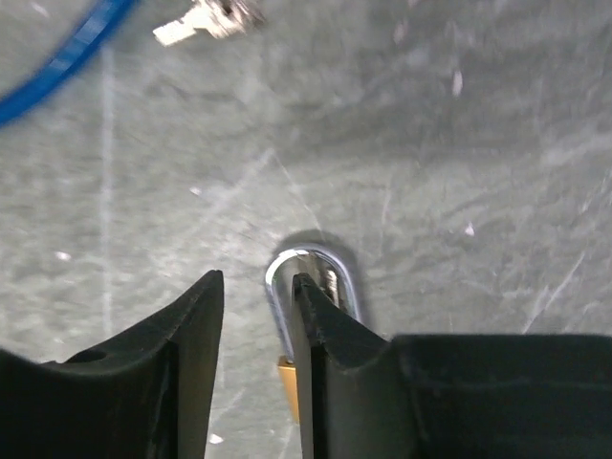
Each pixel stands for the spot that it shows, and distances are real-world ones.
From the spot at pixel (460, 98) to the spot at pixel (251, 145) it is 94 mm.
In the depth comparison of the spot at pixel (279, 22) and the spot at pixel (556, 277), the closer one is the spot at pixel (279, 22).
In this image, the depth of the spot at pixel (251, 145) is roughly 197 mm.
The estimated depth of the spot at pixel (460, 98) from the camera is 179 mm.
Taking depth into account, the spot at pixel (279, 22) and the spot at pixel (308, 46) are 15 mm apart.
